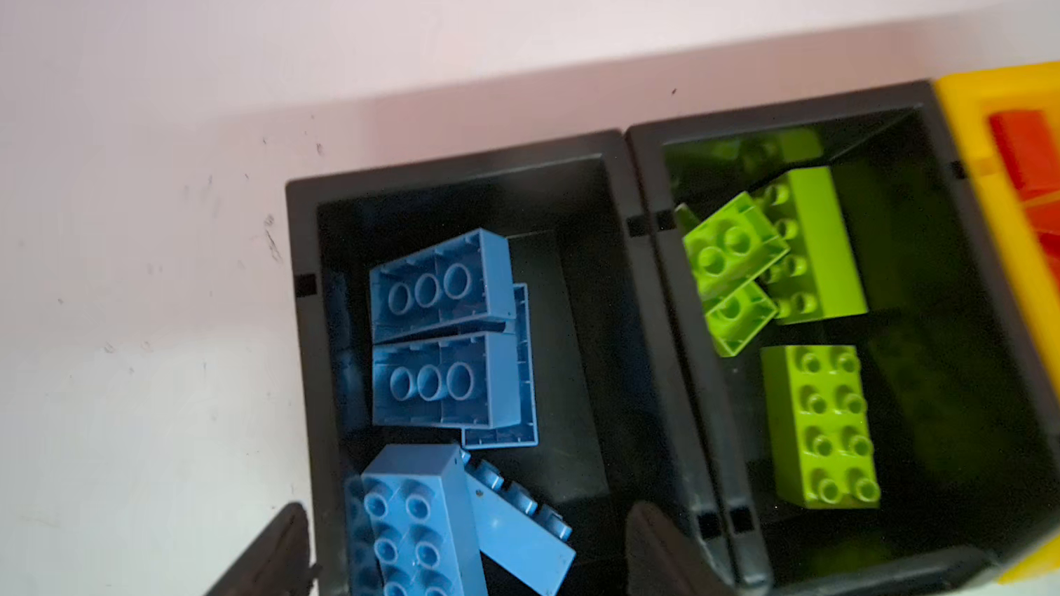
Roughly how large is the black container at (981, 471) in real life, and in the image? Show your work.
Real size ≈ 18.4 cm
Opposite edges: (807, 100), (929, 592)
Size in the image = √((929 - 807)² + (592 - 100)²) = 507 px
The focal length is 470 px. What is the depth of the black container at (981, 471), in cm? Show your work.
Distance = focal length · real size / size in the image = 470 · 18.4 / 507 = 17.1 cm
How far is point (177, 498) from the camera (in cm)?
21.1
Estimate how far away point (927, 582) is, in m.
0.183
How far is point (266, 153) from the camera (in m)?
0.247
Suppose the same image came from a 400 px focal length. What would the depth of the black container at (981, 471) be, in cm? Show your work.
Distance = focal length · real size / size in the image = 400 · 18.4 / 507 = 14.5 cm
